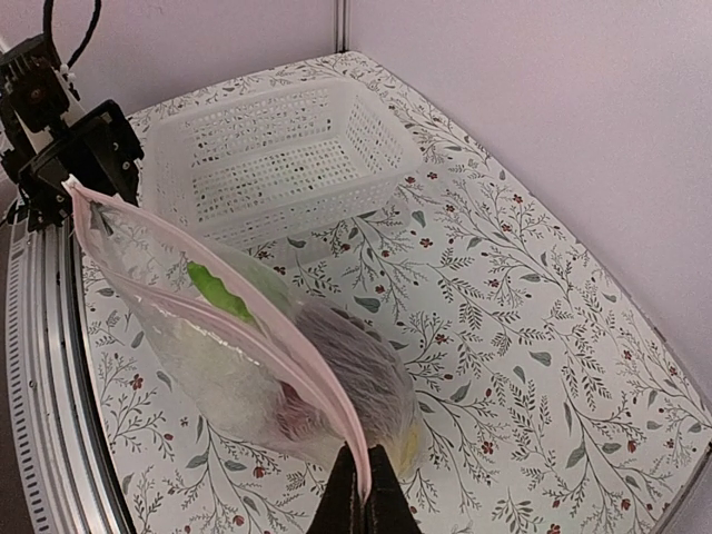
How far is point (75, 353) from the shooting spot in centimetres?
39.1

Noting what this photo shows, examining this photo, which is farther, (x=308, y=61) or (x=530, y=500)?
(x=308, y=61)

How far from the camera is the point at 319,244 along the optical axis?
506 mm

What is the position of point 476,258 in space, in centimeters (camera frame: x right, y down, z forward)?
(16.3, -0.8, 50.1)

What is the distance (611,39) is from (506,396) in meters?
0.468

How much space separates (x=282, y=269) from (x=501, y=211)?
340 millimetres

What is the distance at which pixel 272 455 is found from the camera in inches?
13.67

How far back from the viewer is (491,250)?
1.674 ft

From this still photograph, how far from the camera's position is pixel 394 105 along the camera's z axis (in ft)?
2.367

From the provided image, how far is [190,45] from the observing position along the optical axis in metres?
0.710

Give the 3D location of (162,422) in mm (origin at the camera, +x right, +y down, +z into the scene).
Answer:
(-215, 174, 357)

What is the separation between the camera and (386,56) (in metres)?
0.793

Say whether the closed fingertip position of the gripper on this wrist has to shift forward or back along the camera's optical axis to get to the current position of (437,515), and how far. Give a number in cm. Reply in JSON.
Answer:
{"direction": "forward", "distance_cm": 22.2}

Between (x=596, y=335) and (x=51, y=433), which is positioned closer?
(x=51, y=433)

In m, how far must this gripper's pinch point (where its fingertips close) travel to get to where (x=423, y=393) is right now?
0.320

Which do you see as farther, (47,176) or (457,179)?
(457,179)

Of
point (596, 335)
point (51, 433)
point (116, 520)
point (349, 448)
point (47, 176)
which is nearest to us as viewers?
point (349, 448)

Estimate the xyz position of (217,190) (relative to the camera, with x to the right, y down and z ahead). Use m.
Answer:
(-0.218, -0.115, 0.557)

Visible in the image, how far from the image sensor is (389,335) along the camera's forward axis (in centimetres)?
43.4

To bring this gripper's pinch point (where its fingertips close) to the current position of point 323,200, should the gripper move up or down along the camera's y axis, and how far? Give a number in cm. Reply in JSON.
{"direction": "up", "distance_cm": 12.5}

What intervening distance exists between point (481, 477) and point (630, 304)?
0.347m

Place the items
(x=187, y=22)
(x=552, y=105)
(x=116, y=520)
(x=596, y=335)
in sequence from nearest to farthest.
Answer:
(x=116, y=520) → (x=596, y=335) → (x=552, y=105) → (x=187, y=22)

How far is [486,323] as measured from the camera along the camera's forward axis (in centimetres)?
44.4

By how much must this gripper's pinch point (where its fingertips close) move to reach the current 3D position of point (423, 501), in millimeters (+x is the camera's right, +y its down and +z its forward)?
(64, 184, 231)

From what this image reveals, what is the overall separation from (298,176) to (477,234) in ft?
0.942

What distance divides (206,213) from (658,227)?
649mm

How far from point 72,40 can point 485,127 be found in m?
0.860
